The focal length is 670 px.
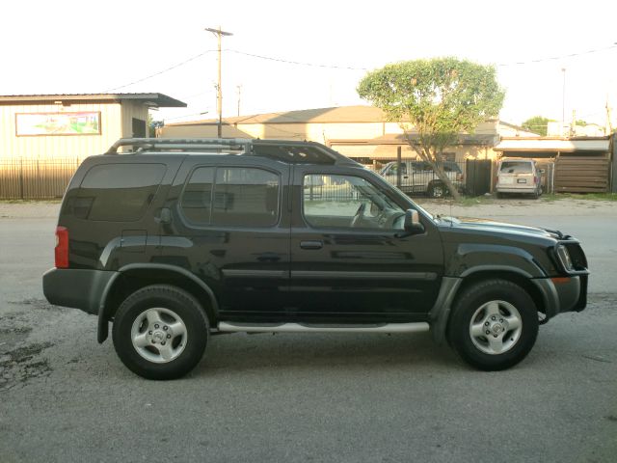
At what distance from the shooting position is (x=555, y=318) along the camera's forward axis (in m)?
6.86

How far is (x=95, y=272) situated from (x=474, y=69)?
25.3m

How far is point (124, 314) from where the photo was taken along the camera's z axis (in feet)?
16.4

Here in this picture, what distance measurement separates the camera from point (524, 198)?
29391mm

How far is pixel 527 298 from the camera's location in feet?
16.8

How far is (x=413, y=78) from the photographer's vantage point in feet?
91.5

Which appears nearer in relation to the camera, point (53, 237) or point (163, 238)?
point (163, 238)

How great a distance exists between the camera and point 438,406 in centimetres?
447

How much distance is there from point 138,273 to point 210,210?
72cm

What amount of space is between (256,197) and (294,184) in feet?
1.00

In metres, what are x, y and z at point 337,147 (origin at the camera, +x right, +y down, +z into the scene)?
(1.86, -5.35, 42.31)

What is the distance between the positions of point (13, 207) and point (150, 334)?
21858 millimetres

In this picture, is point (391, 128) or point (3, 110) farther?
point (391, 128)

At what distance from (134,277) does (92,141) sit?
24.4 metres

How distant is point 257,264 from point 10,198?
26179 mm

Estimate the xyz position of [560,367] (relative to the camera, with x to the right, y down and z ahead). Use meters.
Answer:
(2.00, 1.08, 5.30)

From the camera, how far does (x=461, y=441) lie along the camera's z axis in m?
3.91

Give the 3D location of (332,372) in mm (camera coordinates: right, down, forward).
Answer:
(185, 1106, 5227)

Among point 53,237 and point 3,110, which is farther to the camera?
point 3,110

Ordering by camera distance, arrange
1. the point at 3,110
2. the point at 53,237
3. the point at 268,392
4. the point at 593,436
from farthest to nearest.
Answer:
the point at 3,110
the point at 53,237
the point at 268,392
the point at 593,436

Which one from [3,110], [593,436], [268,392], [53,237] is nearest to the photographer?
[593,436]

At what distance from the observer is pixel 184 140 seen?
5.46 m

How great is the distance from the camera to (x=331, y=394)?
4.74 metres
